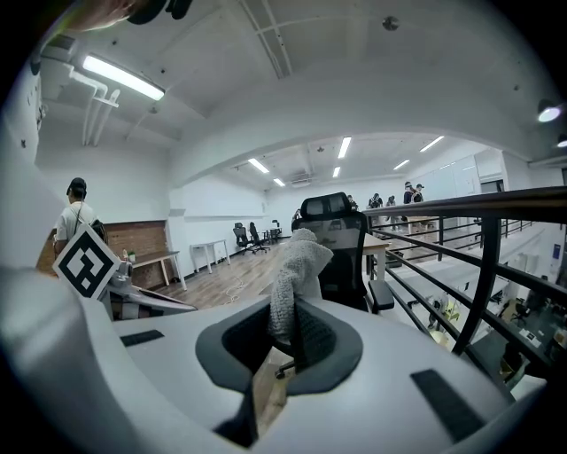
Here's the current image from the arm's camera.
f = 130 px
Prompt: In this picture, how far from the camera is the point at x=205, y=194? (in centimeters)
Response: It's about 334.8 cm away.

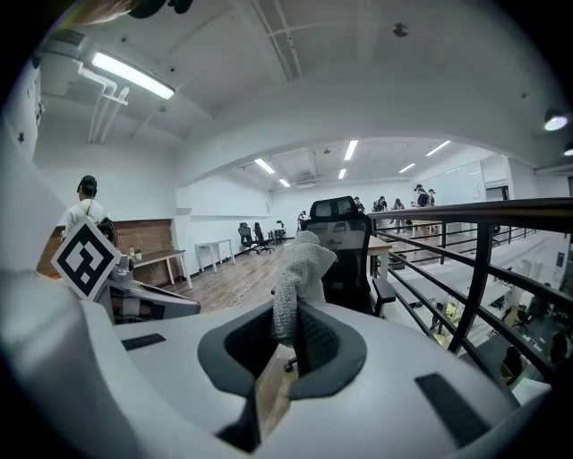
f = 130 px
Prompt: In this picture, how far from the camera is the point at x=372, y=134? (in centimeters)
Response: It's about 153.3 cm away.

